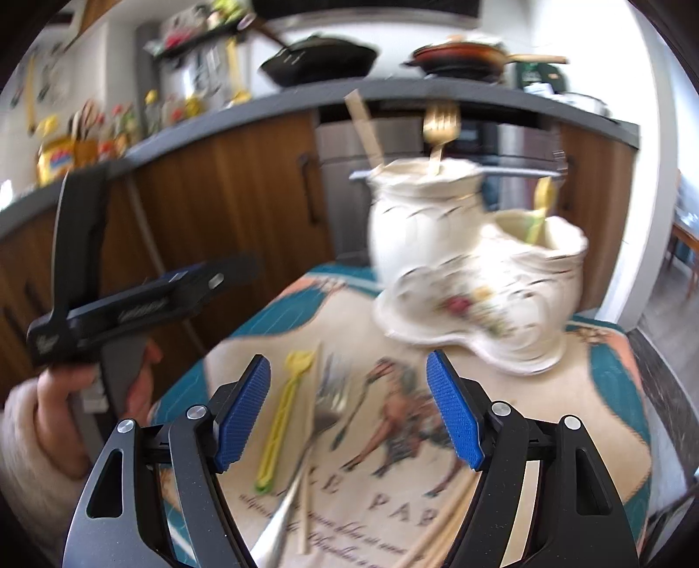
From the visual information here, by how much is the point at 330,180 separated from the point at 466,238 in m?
0.41

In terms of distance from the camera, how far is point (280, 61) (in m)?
0.49

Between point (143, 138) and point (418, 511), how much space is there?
114.7cm

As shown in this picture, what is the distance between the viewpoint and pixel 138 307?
104mm

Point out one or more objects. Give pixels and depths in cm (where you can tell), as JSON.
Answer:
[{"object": "gold fork", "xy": [441, 127], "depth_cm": 19.7}, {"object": "wooden utensil", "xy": [365, 127]}]

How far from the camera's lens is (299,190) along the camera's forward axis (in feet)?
1.68

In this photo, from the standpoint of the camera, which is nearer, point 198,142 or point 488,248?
point 488,248

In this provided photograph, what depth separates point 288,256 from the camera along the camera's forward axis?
59.4 cm

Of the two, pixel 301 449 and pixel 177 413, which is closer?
pixel 301 449

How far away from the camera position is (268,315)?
298mm

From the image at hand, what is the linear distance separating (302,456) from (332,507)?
4.4 centimetres

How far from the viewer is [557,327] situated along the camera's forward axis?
0.492ft

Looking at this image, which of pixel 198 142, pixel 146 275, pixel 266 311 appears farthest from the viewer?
pixel 146 275

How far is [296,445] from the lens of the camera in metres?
0.17

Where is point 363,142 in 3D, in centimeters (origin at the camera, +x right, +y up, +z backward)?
(2.7, 28.5, -46.8)

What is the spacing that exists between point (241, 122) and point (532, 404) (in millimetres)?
594

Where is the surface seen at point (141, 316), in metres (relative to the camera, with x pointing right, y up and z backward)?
(-0.105, -0.014, -0.105)

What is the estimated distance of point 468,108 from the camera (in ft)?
1.55
